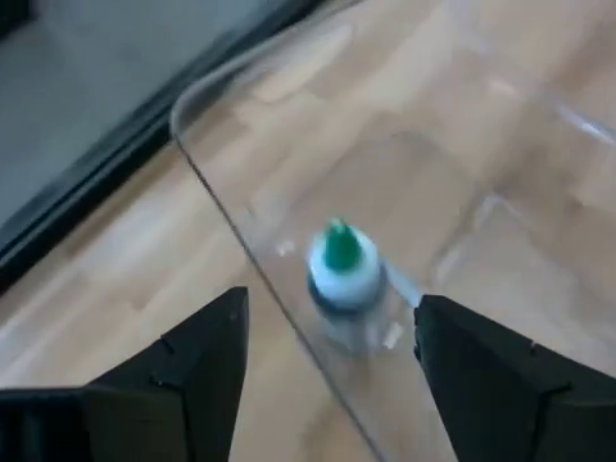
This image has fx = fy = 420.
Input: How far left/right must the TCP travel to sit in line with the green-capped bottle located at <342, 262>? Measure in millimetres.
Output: 6 to the right
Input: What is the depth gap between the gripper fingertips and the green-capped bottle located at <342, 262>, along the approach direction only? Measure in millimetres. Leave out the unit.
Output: 49
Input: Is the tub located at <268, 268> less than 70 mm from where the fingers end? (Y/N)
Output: N.
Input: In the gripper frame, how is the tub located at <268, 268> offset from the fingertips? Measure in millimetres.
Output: 31 to the left, 60 down, 157 forward
